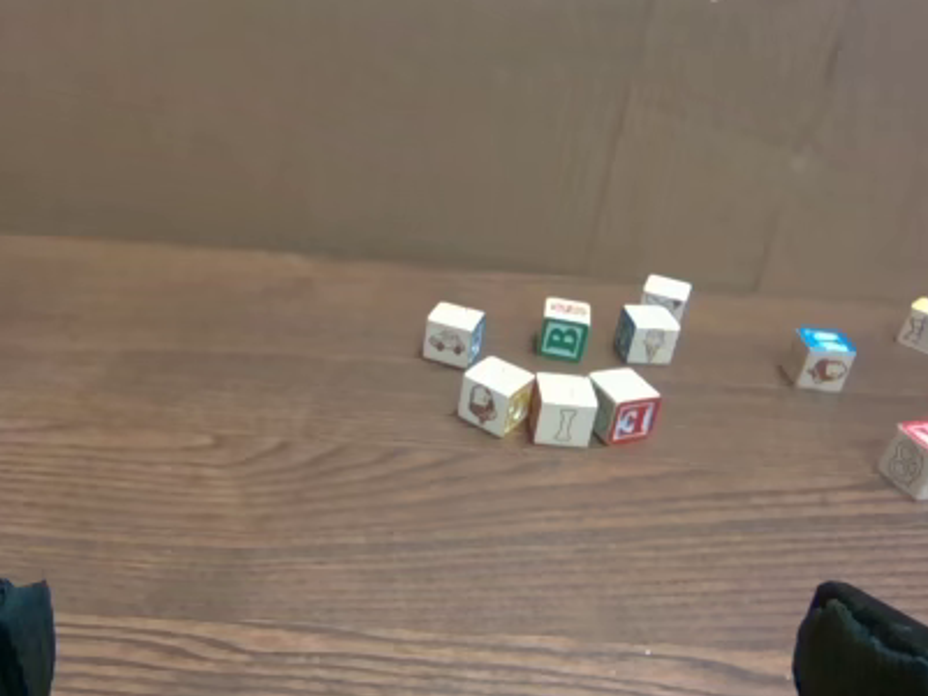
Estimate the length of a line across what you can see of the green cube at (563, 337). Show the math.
Physical size ≈ 4.2 cm
Edges: (560, 360), (570, 298)
Size in the image = √((570 - 560)² + (360 - 298)²) = 63 px
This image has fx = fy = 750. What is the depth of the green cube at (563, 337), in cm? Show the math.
Depth = focal length × physical size / size in the image = 750 × 4.2 / 63 = 50.0 cm
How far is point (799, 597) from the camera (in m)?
0.331
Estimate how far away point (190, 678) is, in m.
0.271
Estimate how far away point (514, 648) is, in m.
0.295
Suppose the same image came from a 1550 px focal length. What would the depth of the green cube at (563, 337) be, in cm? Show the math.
Depth = focal length × physical size / size in the image = 1550 × 4.2 / 63 = 103.3 cm
